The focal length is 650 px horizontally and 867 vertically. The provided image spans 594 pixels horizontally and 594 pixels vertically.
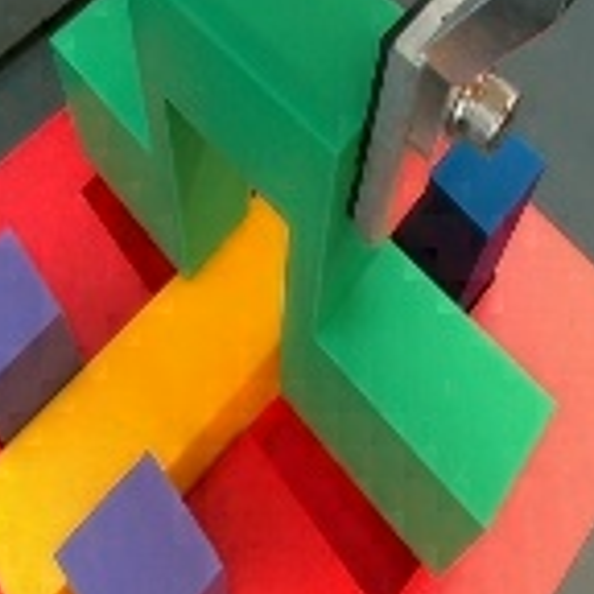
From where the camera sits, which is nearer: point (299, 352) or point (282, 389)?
point (299, 352)

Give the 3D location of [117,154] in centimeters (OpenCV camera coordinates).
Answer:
(-6.1, -3.6, 21.3)

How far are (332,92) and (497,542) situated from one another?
143 mm

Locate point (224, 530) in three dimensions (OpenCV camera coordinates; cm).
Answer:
(-2.4, 5.7, 21.6)

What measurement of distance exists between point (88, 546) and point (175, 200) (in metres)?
0.078

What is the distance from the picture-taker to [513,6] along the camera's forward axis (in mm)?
97

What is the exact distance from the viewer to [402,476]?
0.578ft

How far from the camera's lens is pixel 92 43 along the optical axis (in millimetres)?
205

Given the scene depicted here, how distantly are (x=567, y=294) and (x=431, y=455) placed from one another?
120 mm

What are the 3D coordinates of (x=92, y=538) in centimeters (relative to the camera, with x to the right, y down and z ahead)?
(-5.0, 4.4, 15.8)

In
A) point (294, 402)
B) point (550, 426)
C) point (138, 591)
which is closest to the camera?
point (138, 591)

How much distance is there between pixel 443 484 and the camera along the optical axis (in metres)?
0.160

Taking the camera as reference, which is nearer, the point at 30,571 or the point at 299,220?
the point at 299,220

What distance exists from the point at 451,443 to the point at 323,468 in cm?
10.0

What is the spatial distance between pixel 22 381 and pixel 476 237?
13.9 cm

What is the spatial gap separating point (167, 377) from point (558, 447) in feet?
0.442

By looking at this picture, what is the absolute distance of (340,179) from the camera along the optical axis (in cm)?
12.8

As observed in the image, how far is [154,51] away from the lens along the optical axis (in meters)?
0.152

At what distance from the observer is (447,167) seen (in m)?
0.206

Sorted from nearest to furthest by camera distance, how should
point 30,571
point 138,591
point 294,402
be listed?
point 138,591, point 30,571, point 294,402

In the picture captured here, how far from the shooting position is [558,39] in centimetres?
37.7

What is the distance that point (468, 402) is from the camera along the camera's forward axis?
168 millimetres

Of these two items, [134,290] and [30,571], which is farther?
[134,290]
